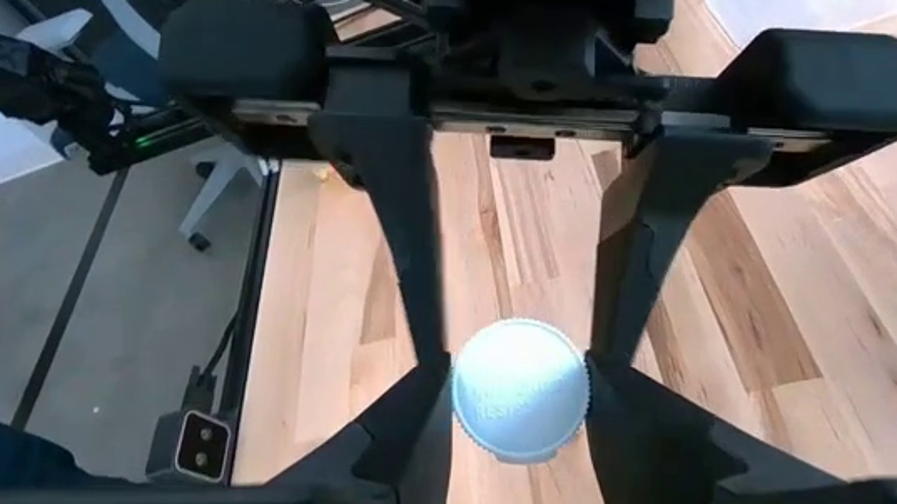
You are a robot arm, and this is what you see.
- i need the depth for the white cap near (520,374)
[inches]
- Looks like 3.9 inches.
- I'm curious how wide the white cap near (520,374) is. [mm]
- About 26 millimetres across.
